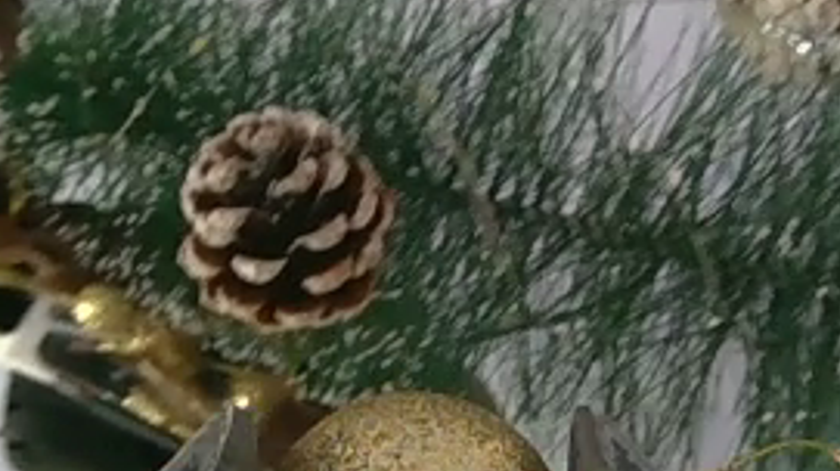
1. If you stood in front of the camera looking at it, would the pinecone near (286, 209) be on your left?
no
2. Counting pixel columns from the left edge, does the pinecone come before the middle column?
yes
